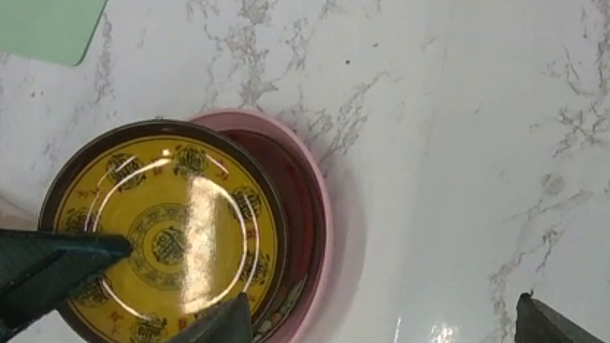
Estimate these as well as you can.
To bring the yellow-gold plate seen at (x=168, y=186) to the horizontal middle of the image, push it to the right.
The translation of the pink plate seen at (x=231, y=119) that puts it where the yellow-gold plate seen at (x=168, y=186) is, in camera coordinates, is 1.1 inches left, 1.9 inches down and 1.6 inches back.
